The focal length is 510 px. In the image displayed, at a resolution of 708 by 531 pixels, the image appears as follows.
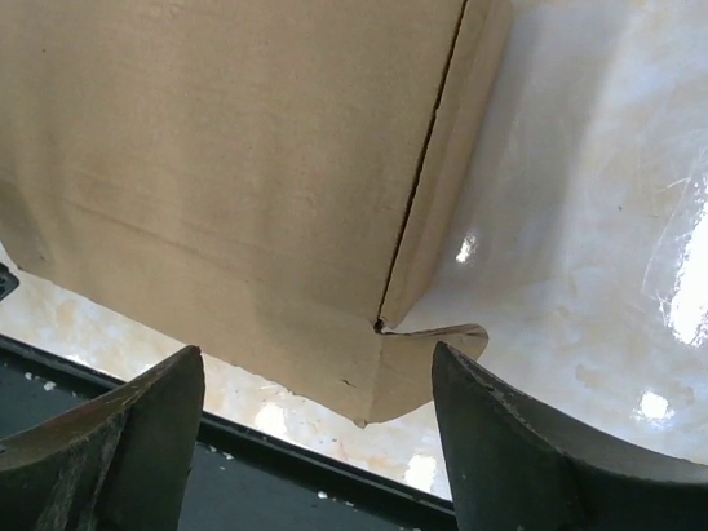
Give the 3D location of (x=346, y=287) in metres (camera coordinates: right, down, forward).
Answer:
(-0.002, 0.007, 0.149)

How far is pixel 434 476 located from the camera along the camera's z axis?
213 mm

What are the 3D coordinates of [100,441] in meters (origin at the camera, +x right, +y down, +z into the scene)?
(-0.040, 0.028, 0.077)

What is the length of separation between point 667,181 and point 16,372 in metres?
0.356

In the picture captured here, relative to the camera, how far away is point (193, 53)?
150mm

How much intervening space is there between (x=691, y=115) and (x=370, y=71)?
9.7cm

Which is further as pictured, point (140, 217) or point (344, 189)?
point (140, 217)

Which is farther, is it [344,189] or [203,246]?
[203,246]

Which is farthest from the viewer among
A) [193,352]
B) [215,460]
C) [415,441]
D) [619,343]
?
[215,460]

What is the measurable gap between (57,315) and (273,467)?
0.153 m

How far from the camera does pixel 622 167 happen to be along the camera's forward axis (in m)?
0.162

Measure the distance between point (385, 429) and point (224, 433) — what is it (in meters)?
0.090

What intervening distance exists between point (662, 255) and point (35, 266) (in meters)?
0.246

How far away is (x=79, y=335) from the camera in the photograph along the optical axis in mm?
278

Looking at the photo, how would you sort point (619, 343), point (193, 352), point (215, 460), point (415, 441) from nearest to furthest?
1. point (193, 352)
2. point (619, 343)
3. point (415, 441)
4. point (215, 460)

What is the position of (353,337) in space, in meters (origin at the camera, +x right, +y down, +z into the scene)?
(0.000, 0.022, 0.155)

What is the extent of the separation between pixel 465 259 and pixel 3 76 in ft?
0.598

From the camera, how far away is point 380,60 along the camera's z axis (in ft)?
0.427

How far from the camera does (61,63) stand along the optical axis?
0.170 metres

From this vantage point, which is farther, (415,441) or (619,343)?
(415,441)

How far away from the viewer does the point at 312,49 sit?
0.136m

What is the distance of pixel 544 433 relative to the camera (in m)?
0.085

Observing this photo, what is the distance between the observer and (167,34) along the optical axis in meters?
0.152
